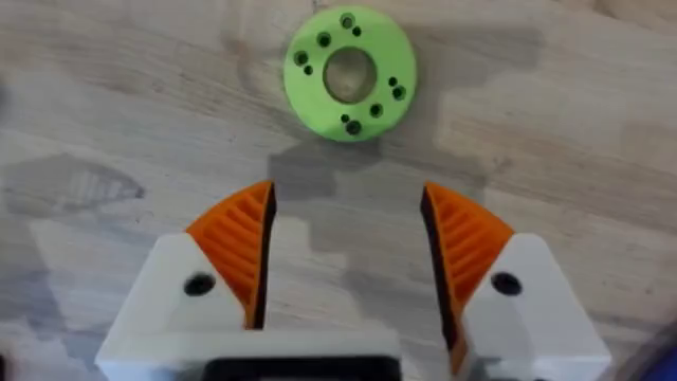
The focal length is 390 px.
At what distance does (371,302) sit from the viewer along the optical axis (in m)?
0.318

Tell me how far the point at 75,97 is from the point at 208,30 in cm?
10.6

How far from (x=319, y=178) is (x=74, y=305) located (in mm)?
225

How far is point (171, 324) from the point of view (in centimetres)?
12.4

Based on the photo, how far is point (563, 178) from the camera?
29.6 cm

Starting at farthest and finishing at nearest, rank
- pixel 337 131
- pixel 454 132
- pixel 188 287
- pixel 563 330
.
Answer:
pixel 454 132 → pixel 337 131 → pixel 188 287 → pixel 563 330

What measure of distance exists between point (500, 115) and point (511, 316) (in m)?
0.222

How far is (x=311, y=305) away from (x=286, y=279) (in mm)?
31

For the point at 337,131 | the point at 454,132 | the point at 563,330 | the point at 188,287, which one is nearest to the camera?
the point at 563,330

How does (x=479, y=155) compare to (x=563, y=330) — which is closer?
(x=563, y=330)

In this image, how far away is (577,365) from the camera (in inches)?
3.29

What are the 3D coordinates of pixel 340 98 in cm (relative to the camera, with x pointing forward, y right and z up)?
(27.5, -0.2, 6.1)

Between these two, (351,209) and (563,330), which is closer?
(563,330)

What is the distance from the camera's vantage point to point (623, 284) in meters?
0.321

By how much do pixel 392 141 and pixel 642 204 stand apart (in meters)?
0.206

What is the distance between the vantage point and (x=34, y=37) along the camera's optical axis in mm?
261

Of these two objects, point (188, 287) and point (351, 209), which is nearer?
point (188, 287)

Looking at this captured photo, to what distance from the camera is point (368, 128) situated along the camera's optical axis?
26.6cm

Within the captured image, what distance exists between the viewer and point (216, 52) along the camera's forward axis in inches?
10.50

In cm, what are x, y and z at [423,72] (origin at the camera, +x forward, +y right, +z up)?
(27.4, 5.7, 8.0)

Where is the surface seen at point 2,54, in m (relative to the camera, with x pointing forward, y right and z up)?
(0.263, -0.232, 0.089)

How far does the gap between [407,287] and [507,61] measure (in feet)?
0.614

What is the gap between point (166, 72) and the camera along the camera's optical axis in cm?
26.9
